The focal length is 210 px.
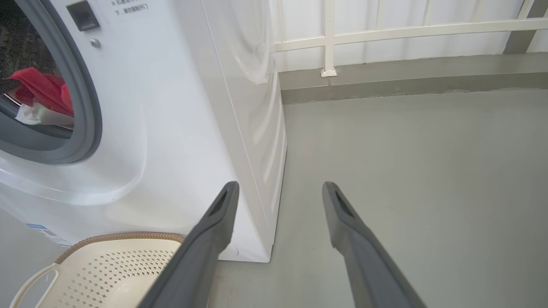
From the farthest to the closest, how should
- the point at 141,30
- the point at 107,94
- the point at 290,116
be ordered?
the point at 290,116 → the point at 107,94 → the point at 141,30

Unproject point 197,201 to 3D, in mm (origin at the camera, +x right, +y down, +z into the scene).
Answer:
(-112, 44, 313)

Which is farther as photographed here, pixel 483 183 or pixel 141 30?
pixel 483 183

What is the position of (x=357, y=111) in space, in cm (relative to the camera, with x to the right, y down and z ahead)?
(35.8, -25.9, 88.8)

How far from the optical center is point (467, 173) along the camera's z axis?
55.8cm

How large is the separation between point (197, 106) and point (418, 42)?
1276mm

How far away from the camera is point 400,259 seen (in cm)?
43.0

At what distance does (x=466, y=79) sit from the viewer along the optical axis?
84.5 cm

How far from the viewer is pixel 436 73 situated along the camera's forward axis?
890 millimetres

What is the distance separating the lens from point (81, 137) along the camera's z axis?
0.902 feet

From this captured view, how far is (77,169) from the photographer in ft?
1.081

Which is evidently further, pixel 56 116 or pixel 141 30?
pixel 56 116

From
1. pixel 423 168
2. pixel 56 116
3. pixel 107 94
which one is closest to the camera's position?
pixel 107 94

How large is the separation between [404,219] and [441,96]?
0.702 m

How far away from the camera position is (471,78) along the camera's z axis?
33.07 inches

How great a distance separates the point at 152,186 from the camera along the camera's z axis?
0.992ft

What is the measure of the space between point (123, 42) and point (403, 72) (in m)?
1.118

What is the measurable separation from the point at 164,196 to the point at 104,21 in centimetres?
22.2

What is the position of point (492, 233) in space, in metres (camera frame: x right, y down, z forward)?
(0.477, 0.133, 0.433)

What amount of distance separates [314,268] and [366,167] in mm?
353

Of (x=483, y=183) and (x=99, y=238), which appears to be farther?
(x=483, y=183)

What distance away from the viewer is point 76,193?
0.370 metres

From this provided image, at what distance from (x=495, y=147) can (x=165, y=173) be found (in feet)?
2.930
